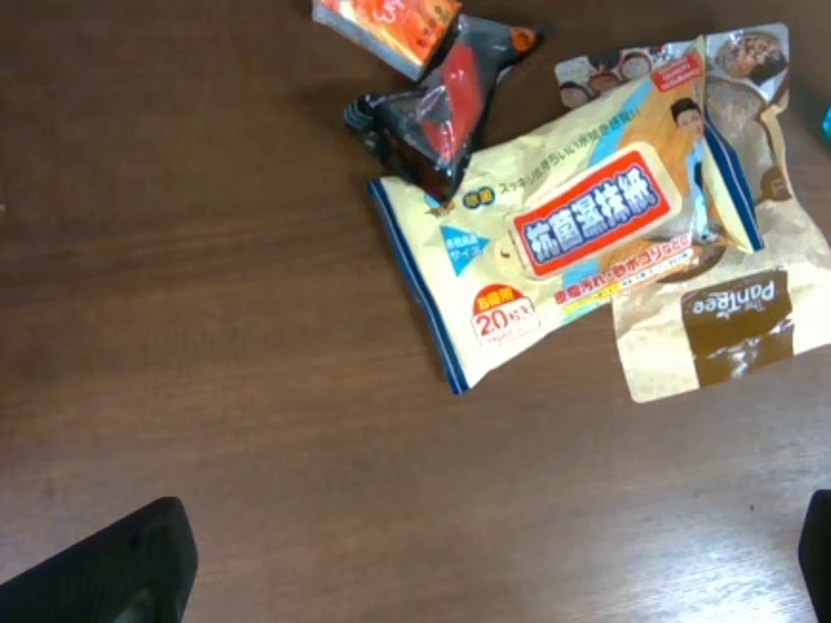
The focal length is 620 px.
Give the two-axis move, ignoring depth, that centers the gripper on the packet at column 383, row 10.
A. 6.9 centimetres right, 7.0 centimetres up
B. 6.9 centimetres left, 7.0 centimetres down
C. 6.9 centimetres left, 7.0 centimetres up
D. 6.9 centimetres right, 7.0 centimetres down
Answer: C. 6.9 centimetres left, 7.0 centimetres up
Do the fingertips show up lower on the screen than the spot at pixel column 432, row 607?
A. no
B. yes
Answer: A. no
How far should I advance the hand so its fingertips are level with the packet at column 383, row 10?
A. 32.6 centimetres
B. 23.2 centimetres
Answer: A. 32.6 centimetres
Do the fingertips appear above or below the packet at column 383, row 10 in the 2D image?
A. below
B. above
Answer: A. below
